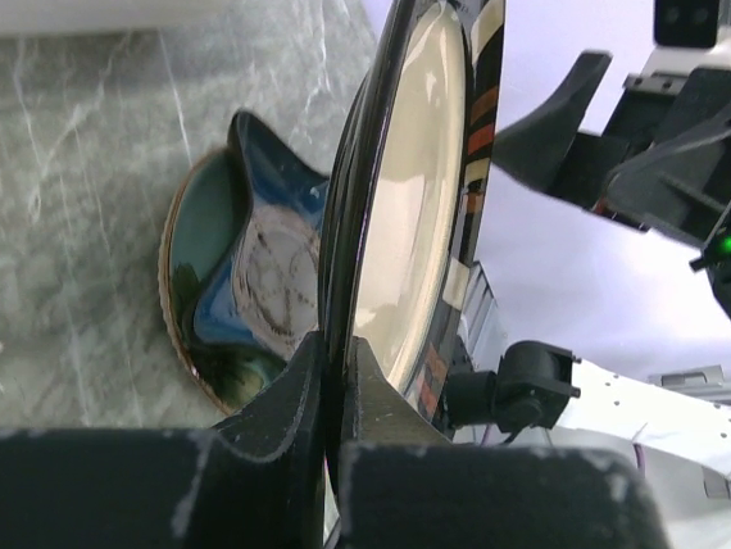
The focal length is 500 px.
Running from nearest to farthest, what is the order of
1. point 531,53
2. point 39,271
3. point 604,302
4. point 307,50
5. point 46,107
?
point 39,271 < point 46,107 < point 307,50 < point 531,53 < point 604,302

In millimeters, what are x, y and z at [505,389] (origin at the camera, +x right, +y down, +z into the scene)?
(148, 121, 526)

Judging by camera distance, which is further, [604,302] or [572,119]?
[604,302]

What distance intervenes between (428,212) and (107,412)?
0.663 feet

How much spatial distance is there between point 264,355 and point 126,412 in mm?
83

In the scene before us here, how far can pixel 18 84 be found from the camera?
0.267 m

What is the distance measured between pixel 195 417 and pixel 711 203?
0.321 metres

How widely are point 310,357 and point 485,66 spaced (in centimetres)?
18.2

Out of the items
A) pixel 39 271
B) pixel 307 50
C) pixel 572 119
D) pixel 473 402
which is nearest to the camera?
pixel 39 271

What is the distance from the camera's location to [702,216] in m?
0.269

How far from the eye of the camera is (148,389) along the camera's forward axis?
292mm

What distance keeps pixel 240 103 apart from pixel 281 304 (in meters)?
0.184

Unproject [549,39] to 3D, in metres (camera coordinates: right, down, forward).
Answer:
(0.234, -0.300, 0.642)

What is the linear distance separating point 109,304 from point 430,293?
181mm

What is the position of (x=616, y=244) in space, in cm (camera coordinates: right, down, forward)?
(36.6, -4.4, 73.1)

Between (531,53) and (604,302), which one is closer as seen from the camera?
(531,53)

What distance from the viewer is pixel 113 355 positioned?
10.95 inches

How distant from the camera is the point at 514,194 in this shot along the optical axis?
749 mm

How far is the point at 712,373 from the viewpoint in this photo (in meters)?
0.773

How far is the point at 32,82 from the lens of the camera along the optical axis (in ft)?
0.897

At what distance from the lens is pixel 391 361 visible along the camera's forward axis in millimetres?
222

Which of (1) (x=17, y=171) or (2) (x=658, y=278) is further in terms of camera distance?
(2) (x=658, y=278)

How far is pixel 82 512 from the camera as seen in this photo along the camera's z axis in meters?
0.030
